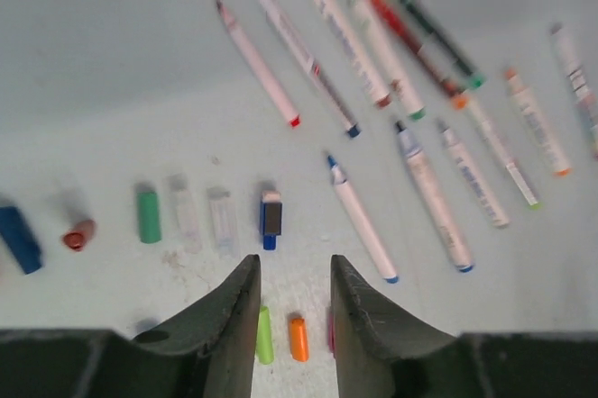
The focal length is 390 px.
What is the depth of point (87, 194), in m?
0.231
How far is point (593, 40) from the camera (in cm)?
33.7
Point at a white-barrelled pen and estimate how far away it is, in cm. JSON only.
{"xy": [343, 188], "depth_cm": 27.5}
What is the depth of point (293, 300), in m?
0.286
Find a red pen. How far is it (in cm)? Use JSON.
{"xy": [452, 89], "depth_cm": 29.1}
